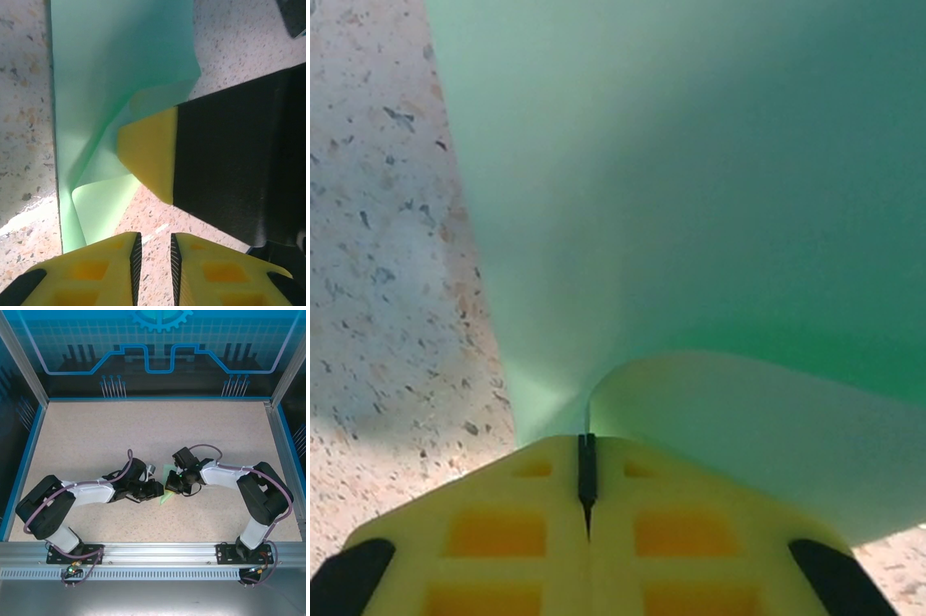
### Determine the lateral and vertical displacement of the end effector required to align it with the paper at (789,84) in the gripper frame. Give it in metres. Tell me briefly.
About 0.021 metres right and 0.056 metres up.

### Estimate the distance from the camera to the paper at (789,84). Give it in metres. Tell me briefly.
About 0.069 metres from the camera.

